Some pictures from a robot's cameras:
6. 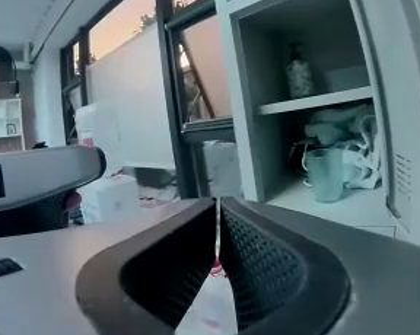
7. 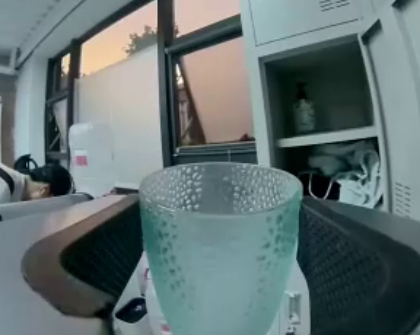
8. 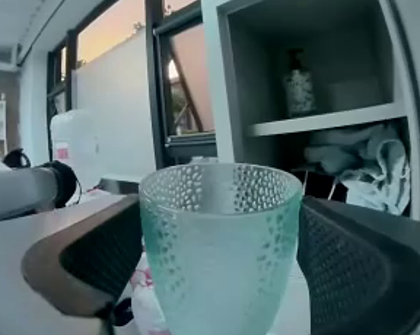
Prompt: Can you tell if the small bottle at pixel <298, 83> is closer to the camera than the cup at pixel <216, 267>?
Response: No

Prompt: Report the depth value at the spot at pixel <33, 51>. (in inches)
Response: 98.0 in

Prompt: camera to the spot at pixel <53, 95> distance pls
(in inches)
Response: 104.1 in

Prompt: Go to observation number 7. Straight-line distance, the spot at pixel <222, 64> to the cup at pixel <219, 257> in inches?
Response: 57.7 in

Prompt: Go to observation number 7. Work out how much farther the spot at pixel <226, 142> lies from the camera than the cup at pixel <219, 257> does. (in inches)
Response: 56.2 in

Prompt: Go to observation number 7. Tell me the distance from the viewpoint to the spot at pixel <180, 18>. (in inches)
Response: 58.2 in

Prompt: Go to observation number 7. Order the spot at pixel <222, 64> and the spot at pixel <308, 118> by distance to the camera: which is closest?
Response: The spot at pixel <308, 118>

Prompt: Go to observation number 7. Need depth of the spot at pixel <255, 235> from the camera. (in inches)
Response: 3.2 in

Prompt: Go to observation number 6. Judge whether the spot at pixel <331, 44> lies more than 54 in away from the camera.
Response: No

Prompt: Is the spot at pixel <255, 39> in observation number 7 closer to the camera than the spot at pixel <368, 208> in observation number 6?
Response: No

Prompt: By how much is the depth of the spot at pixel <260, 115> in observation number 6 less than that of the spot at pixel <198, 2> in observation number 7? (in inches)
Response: 34.7 in

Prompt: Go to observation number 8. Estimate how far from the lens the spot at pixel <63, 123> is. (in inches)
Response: 41.9 in

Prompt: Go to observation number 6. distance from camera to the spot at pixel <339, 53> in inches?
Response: 22.8 in

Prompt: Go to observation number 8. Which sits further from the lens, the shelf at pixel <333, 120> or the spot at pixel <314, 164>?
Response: The spot at pixel <314, 164>

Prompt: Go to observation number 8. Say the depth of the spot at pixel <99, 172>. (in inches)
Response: 49.7 in

